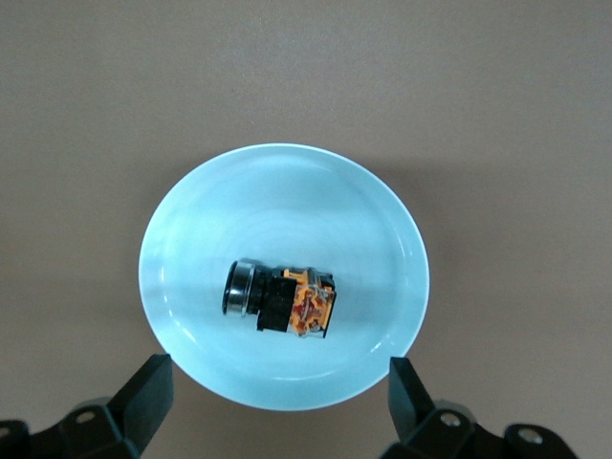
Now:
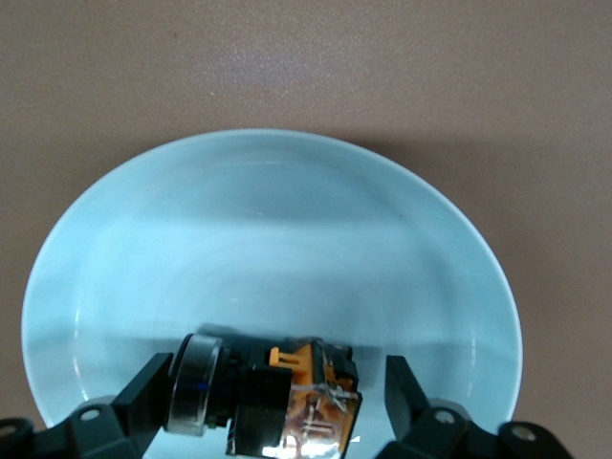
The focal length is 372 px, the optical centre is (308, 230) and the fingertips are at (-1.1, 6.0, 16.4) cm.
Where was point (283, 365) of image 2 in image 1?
[291, 277]
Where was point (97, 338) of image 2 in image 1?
[175, 267]
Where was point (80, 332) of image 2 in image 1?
[166, 265]
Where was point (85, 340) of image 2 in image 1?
[168, 269]
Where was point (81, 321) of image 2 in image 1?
[167, 259]
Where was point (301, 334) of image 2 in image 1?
[302, 264]
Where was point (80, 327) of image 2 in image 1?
[166, 262]
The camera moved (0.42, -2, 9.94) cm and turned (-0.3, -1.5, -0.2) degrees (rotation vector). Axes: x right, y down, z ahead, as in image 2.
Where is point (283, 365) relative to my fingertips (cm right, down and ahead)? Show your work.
Match in image 1: (291, 277)
Lens distortion: small
Without the rotation = (291, 277) rotated by (0.3, 1.5, 0.2) degrees = (301, 275)
Shift in y = 275 − 365 = -90 px
Pixels from centre = 275 − 230 = 45 px
Depth = (focal length × move down − pixels from centre × move ahead) ÷ shift = (372 × (-2) − 45 × 9.94) ÷ (-90) = (-744 − 447.3) ÷ (-90) = -1191.3 ÷ (-90) = 13.2 cm
Right of the camera = (x − centre x) × depth ÷ focal length = (283 − 308) × 13.2 ÷ 372 = -0.9 cm
Down from the camera = (y − centre y) × depth ÷ focal length = (365 − 230) × 13.2 ÷ 372 = 4.8 cm
Offset = (right, down, depth) − fingertips = (-0.9, 4.8, 13.2) − (-1.1, 6.0, 16.4) = (0.2, -1.2, -3.2) cm
Between the fingers? maybe
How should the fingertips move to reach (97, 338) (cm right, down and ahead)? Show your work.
Match in image 1: (175, 267)
Lens distortion: small
Without the rotation = (175, 267) rotated by (0.3, 1.5, 0.2) degrees = (186, 264)
Shift in x = 186 − 97 = 89 px
Pixels from centre = 186 − 308 = -122 px
Depth = (focal length × move right − pixels from centre × move ahead) ÷ shift = (372 × 0.42 − (-122) × 9.94) ÷ 89 = (156.24 − (-1212.68)) ÷ 89 = 1368.92 ÷ 89 = 15.4 cm
Right of the camera ≈ -8.9 cm
Down from the camera ≈ 4.5 cm
Offset = (right, down, depth) − fingertips = (-8.9, 4.5, 15.4) − (-1.1, 6.0, 16.4) = (-7.8, -1.5, -1.0) cm
Between the fingers? no
